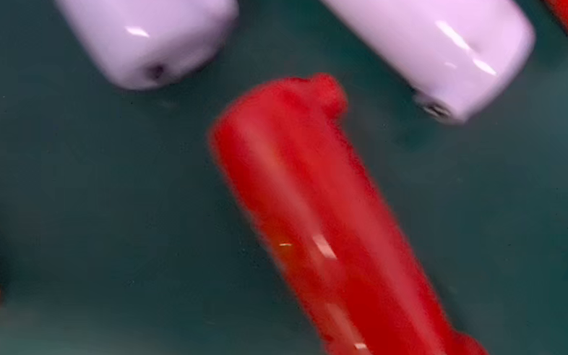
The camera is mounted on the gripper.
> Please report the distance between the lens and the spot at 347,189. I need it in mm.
133 millimetres
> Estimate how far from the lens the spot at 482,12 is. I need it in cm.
13.6 centimetres
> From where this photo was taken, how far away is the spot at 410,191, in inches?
6.5 inches
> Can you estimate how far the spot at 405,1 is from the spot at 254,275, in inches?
3.6 inches
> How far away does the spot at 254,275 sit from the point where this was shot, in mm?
162 millimetres
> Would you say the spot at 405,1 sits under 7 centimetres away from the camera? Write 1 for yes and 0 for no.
0
